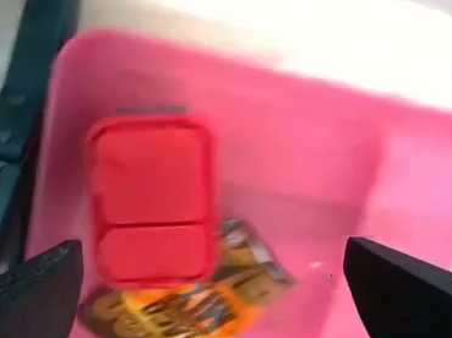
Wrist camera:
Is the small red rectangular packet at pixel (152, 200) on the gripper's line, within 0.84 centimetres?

No.

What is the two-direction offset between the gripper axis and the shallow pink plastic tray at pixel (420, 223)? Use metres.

right by 0.138, then down by 0.049

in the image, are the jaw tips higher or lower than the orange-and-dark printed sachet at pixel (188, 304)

Higher.

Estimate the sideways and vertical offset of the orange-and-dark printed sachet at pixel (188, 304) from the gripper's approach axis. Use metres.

left by 0.005, then down by 0.089

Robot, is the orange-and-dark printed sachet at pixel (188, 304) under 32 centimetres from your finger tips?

Yes.

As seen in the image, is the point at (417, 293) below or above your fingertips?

Below.

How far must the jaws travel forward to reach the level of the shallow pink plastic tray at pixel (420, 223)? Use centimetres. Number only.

12.3

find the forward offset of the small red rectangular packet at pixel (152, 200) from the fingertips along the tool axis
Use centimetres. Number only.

4.0

